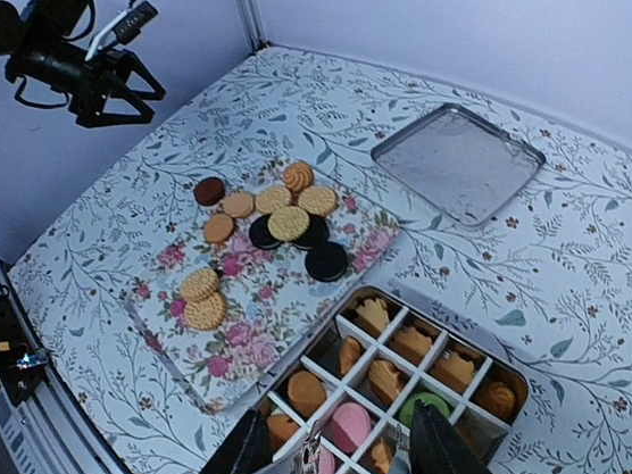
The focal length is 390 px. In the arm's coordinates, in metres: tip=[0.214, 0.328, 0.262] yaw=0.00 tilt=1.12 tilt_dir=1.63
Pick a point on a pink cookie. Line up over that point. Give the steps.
Pink cookie: pixel (350, 420)
Where the gripper would land: (376, 464)
Error right in the image ≈ -0.019 m
Error up in the image ≈ 0.040 m
Image right, in the arm's axes = (cos(yaw), sin(yaw)) = (cos(0.00), sin(0.00)) = (1.000, 0.000)
Image up, in the arm's axes = (-sin(yaw), cos(yaw)) = (0.000, 1.000)
Move = error right · image right + error up · image up = -0.019 · (1.000, 0.000) + 0.040 · (0.000, 1.000) = (-0.019, 0.040) m
Target = tip + move = (0.214, 0.328) + (-0.019, 0.040) = (0.195, 0.368) m
Distance to move = √((-0.019)² + 0.040²) = 0.044 m
Lined up already (within 0.02 m)? 0.044 ≥ 0.02, so no
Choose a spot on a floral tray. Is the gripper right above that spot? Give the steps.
Floral tray: pixel (277, 301)
Where the gripper would land: (376, 464)
Error right in the image ≈ -0.095 m
Error up in the image ≈ 0.172 m
Image right, in the arm's axes = (cos(yaw), sin(yaw)) = (cos(0.00), sin(0.00)) = (1.000, 0.000)
Image up, in the arm's axes = (-sin(yaw), cos(yaw)) = (0.000, 1.000)
Move = error right · image right + error up · image up = -0.095 · (1.000, 0.000) + 0.172 · (0.000, 1.000) = (-0.095, 0.172) m
Target = tip + move = (0.214, 0.328) + (-0.095, 0.172) = (0.119, 0.500) m
Distance to move = √((-0.095)² + 0.172²) = 0.196 m
Lined up (within 0.02 m)? 0.196 ≥ 0.02, so no
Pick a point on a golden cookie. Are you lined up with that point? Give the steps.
Golden cookie: pixel (317, 199)
Where the gripper would land: (376, 464)
Error right in the image ≈ -0.051 m
Error up in the image ≈ 0.301 m
Image right, in the arm's axes = (cos(yaw), sin(yaw)) = (cos(0.00), sin(0.00)) = (1.000, 0.000)
Image up, in the arm's axes = (-sin(yaw), cos(yaw)) = (0.000, 1.000)
Move = error right · image right + error up · image up = -0.051 · (1.000, 0.000) + 0.301 · (0.000, 1.000) = (-0.051, 0.301) m
Target = tip + move = (0.214, 0.328) + (-0.051, 0.301) = (0.163, 0.629) m
Distance to move = √((-0.051)² + 0.301²) = 0.305 m
Lined up (within 0.02 m)? 0.305 ≥ 0.02, so no
